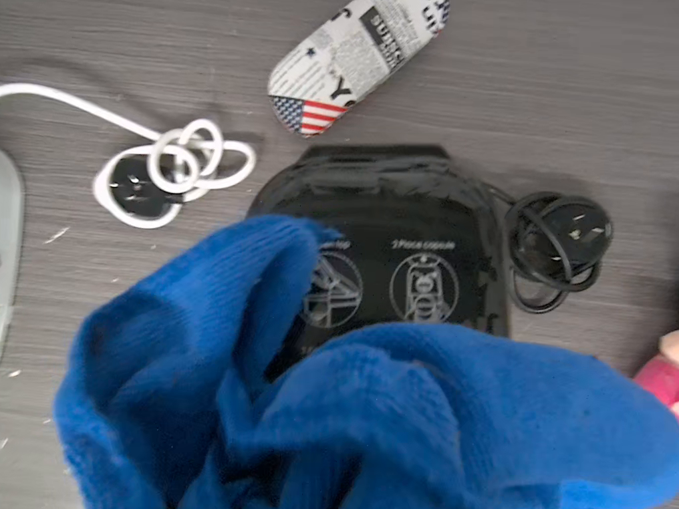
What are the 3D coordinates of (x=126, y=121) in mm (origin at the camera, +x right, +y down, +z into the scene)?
(-175, -100, 366)

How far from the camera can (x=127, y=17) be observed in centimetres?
39.1

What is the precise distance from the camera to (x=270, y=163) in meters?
0.39

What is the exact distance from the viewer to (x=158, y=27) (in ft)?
1.28

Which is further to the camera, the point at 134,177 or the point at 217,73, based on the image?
the point at 217,73

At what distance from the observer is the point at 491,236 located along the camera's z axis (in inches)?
6.16

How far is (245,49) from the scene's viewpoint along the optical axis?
39.4 centimetres

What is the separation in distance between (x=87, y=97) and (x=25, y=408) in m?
0.26

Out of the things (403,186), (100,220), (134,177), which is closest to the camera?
(403,186)

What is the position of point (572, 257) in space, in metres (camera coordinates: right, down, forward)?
(0.186, 0.004, 0.371)

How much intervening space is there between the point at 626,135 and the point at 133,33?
435 millimetres

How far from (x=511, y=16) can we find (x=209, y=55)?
0.26 metres

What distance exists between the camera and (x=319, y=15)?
1.307 feet

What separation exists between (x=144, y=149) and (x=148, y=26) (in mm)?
111

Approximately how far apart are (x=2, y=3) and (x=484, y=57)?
41.9 centimetres

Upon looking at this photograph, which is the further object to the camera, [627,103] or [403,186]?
[627,103]

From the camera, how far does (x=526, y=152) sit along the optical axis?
0.40m

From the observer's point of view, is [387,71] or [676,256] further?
[676,256]

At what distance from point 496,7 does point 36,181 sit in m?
0.42

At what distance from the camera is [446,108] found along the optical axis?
399mm

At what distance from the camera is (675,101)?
0.41 meters

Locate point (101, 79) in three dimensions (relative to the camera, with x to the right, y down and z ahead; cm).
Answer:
(-20.6, -14.0, 38.7)

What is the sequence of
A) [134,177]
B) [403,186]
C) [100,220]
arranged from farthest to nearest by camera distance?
[100,220], [134,177], [403,186]
